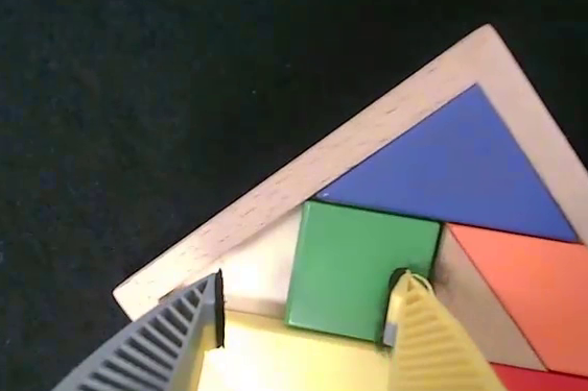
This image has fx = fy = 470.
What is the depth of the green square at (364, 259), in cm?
13.2
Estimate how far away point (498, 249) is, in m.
0.12
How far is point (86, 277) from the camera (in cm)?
14.1
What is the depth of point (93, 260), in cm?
14.0
